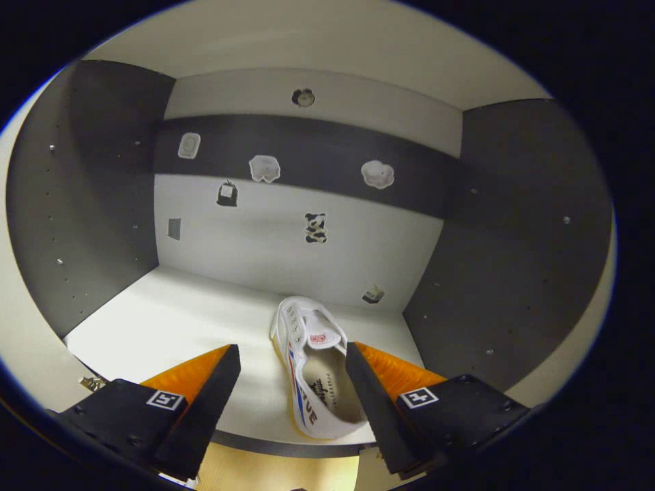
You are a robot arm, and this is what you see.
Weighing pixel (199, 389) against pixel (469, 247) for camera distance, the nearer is pixel (199, 389).
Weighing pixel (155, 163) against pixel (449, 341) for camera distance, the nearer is pixel (449, 341).
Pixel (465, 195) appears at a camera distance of 10.3 inches.
